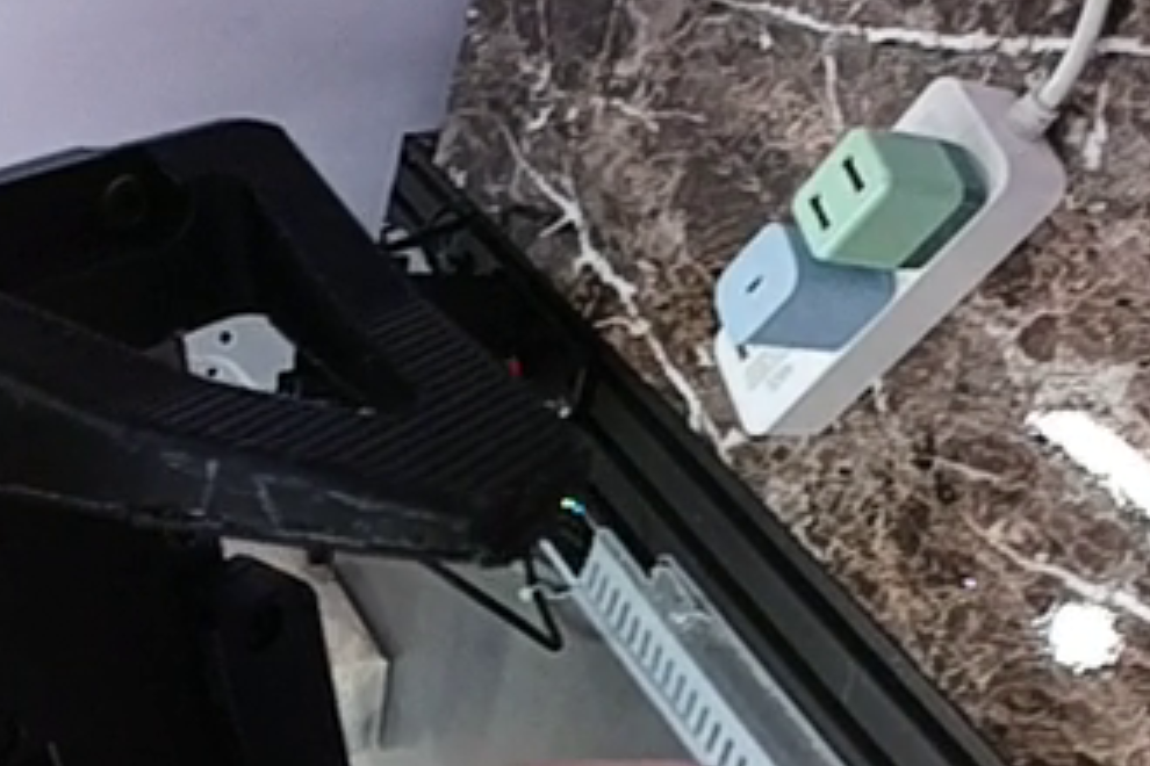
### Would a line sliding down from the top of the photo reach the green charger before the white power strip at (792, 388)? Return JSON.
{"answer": "yes"}

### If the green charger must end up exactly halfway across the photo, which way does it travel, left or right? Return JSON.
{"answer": "left"}

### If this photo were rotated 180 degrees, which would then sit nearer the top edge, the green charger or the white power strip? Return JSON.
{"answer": "the white power strip"}

